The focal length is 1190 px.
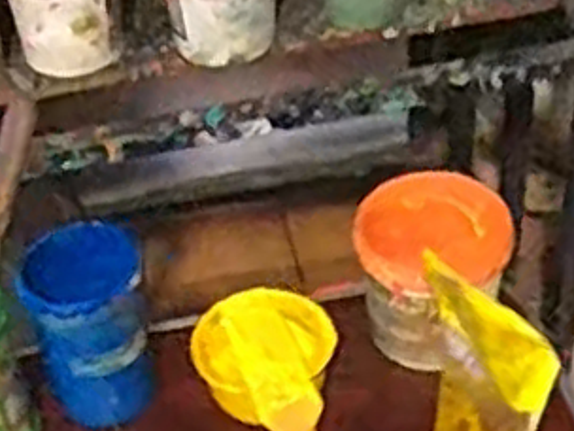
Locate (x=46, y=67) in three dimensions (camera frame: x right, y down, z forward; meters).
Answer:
(-0.248, -0.153, 1.224)

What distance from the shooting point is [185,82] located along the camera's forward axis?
1.259 m

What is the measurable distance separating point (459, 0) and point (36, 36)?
45.8cm

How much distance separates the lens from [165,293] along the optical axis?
1.878 meters

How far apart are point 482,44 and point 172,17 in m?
0.352

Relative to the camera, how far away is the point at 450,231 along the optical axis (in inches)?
39.66

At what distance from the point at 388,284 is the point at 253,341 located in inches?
4.70

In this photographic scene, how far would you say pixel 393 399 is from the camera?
3.481ft

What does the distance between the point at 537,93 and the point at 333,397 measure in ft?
2.133

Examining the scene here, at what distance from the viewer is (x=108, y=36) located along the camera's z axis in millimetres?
1245

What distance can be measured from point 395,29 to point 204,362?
467 millimetres

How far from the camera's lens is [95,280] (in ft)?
3.078

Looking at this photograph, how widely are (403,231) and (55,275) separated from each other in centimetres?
29.1

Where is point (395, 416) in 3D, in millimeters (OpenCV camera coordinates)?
(96, 178, 1057)

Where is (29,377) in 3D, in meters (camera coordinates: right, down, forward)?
(-0.205, 0.128, 0.939)

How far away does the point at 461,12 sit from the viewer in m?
1.295

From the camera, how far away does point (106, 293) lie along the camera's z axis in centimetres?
93.9

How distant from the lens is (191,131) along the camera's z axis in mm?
1198
